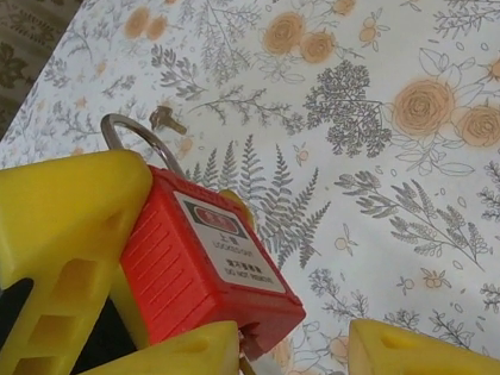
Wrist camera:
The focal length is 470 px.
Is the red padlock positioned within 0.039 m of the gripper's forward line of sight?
yes

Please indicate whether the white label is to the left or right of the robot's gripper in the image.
left

